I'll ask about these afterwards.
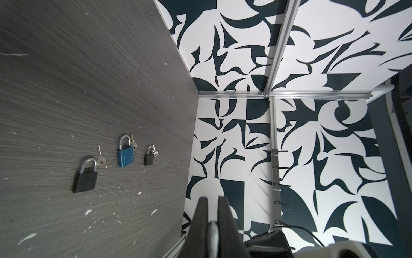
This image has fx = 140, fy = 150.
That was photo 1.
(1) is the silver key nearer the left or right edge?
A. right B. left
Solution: B
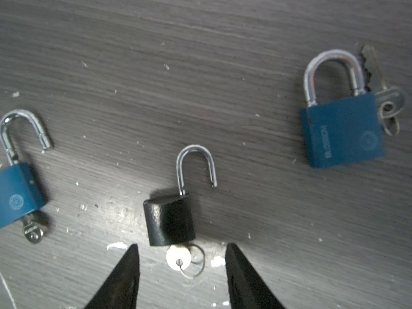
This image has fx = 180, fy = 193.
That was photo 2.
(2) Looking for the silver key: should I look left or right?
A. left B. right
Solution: B
